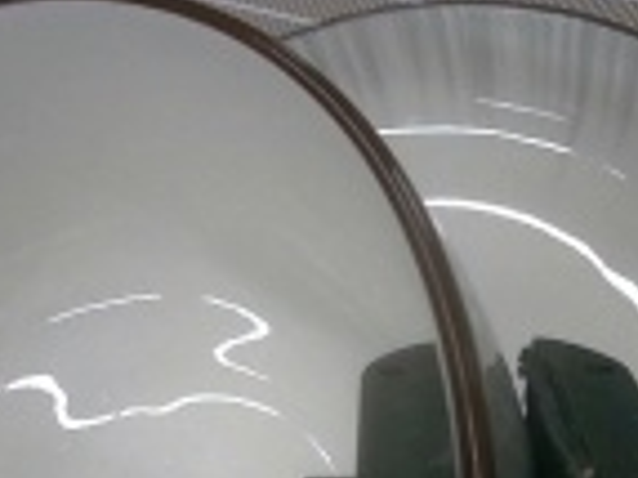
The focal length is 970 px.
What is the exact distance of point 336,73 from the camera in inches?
8.41

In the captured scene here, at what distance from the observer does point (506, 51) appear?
7.75 inches

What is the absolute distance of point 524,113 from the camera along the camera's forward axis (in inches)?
7.80

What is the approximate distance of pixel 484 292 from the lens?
7.70 inches

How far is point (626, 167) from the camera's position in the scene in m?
0.19

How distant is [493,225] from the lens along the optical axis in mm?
200
